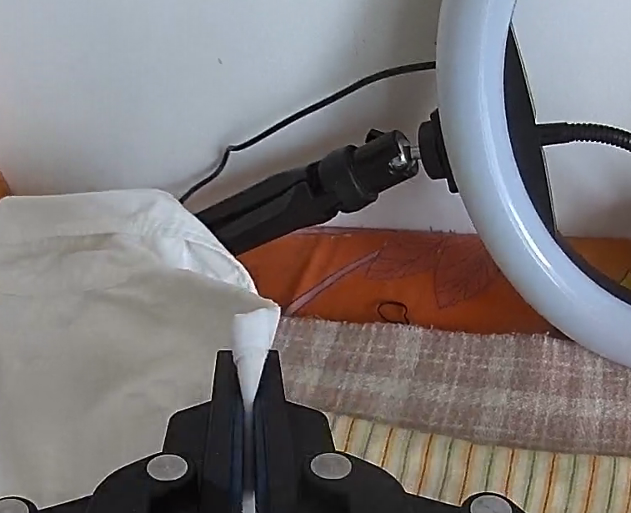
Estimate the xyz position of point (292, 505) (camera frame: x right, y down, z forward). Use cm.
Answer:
(-0.3, 3.8, 7.2)

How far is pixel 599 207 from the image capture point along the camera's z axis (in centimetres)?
26.0

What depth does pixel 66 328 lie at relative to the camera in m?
0.18

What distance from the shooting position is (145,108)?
300 mm

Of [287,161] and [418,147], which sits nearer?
[418,147]

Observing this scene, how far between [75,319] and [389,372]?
14.6cm

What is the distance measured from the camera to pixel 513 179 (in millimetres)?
202

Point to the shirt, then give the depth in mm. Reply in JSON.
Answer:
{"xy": [57, 346], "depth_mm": 175}

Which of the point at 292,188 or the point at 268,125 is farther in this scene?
the point at 268,125

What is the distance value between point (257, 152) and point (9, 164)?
0.24 meters

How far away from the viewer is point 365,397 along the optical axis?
0.23 metres

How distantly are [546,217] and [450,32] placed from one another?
88 mm

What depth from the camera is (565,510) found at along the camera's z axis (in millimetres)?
172

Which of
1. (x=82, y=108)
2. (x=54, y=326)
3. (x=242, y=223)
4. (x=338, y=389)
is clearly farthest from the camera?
(x=82, y=108)

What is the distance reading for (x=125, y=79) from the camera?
0.939ft

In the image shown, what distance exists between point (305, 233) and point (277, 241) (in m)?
0.02

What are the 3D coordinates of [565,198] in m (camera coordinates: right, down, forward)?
(0.142, -0.031, 0.264)

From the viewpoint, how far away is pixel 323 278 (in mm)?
303
